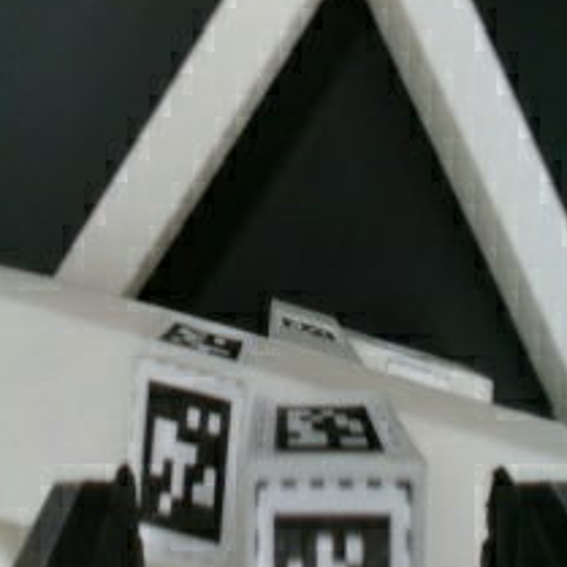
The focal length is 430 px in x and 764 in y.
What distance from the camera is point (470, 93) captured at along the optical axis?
0.546ft

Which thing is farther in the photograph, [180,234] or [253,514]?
[180,234]

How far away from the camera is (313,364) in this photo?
112mm

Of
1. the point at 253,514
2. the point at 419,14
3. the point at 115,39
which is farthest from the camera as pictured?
the point at 115,39

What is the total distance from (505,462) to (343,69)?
12.6 centimetres

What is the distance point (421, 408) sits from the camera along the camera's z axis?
105 millimetres

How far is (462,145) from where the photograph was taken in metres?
0.172

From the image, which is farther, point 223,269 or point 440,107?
point 223,269

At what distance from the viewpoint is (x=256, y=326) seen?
0.657ft

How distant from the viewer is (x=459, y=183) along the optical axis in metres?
0.189

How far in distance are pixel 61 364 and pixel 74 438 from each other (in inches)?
0.40

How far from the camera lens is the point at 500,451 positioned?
10.0cm

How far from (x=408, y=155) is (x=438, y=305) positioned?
1.64 inches

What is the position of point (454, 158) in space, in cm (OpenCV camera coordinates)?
(7.3, -3.0, 18.4)

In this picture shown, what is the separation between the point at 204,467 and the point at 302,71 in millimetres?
126

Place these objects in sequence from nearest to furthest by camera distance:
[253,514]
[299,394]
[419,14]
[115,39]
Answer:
[253,514]
[299,394]
[419,14]
[115,39]

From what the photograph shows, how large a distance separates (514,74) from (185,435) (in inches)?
6.97

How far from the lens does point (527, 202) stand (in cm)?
16.9

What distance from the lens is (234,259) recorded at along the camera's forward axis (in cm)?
19.9

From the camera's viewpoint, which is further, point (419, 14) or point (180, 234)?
point (180, 234)

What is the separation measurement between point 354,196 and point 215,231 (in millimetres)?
65

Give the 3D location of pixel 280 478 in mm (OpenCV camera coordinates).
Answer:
(0, 18, 70)

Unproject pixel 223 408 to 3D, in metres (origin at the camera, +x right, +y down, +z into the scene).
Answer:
(-0.014, 0.016, 0.100)
